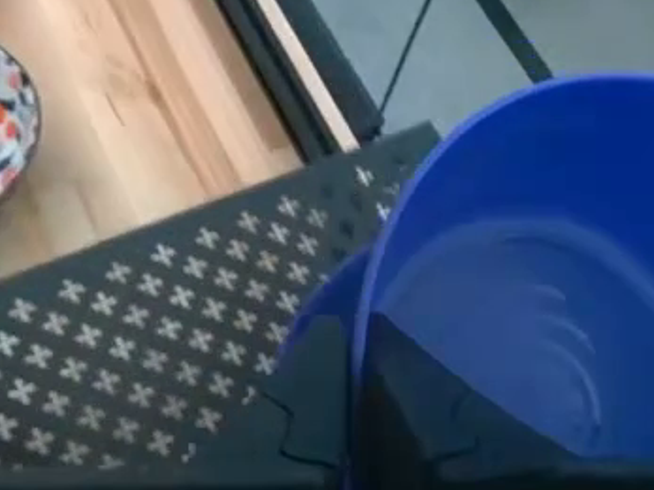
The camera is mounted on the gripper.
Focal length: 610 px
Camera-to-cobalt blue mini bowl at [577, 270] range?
Maybe 162 mm.
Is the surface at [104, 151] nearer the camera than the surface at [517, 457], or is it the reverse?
That's the surface at [517, 457].
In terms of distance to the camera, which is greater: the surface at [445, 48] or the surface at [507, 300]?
The surface at [445, 48] is the farther one.
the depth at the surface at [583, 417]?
159 mm or so.
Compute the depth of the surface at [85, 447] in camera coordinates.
Roughly 175 mm.
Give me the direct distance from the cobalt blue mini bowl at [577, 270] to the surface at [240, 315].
~102 mm
